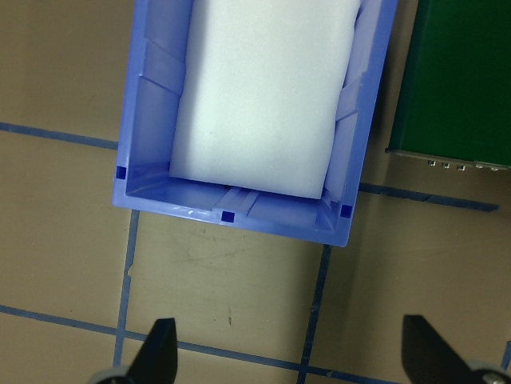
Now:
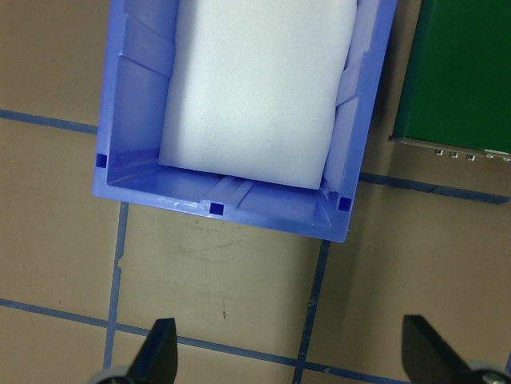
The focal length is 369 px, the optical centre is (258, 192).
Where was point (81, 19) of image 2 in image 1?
[95, 41]
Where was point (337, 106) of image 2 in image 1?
[337, 120]
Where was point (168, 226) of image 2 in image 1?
[177, 235]
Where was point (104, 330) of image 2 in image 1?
[114, 337]
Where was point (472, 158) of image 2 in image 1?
[462, 169]
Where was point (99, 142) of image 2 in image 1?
[119, 155]
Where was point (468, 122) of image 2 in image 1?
[458, 135]
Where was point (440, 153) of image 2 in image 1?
[433, 164]
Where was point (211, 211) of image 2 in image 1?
[222, 219]
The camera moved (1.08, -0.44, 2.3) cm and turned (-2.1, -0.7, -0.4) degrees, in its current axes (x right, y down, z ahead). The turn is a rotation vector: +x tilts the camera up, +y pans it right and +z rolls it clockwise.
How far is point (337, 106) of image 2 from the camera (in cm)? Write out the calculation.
Match in image 1: (337, 120)
Lens distortion: small
With the camera's turn undone = (337, 120) rotated by (2.1, 0.7, 0.4) degrees = (343, 106)
Disparity in x = 343 - 337 = 6 px, too small to triangulate
Depth ≈ 35.8 cm
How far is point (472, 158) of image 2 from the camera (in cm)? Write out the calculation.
Match in image 1: (462, 169)
Lens distortion: small
With the camera's turn undone = (462, 169) rotated by (2.1, 0.7, 0.4) degrees = (469, 157)
Disparity in x = 469 - 472 = -3 px, too small to triangulate
Depth ≈ 33.7 cm
